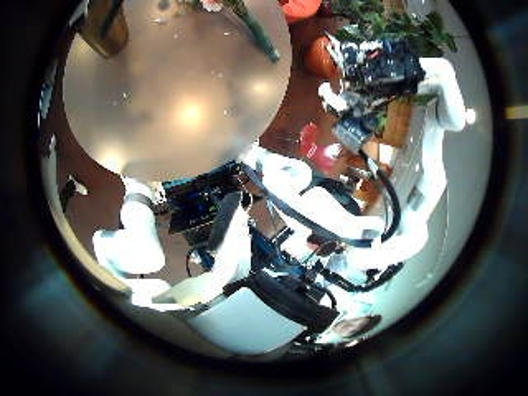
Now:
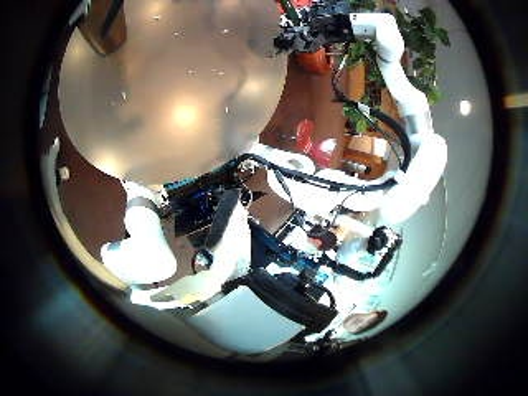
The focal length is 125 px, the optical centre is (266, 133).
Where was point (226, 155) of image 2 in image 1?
[225, 157]
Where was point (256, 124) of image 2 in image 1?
[256, 127]
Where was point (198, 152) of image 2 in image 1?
[197, 153]
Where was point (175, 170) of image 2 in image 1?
[175, 170]
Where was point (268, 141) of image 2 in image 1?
[268, 144]
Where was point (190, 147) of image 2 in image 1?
[189, 147]
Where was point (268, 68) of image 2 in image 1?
[268, 71]
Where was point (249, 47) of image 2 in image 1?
[249, 48]
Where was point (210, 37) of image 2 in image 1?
[211, 39]
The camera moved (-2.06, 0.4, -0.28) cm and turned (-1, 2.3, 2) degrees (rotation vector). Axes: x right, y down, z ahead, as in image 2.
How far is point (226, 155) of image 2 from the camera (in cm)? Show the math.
Match in image 1: (225, 157)
Lens distortion: small
Corrected for the turn = (225, 157) rotated by (1, -2.3, -2) degrees = (220, 157)
Parallax in x = 220 - 226 = -6 px, too small to triangulate
Depth by eye ~ 42.1 cm
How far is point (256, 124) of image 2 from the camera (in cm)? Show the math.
Match in image 1: (256, 127)
Lens distortion: small
Corrected for the turn = (256, 127) rotated by (1, -2.3, -2) degrees = (251, 125)
Parallax in x = 251 - 256 = -5 px, too small to triangulate
Depth by eye ~ 49.3 cm
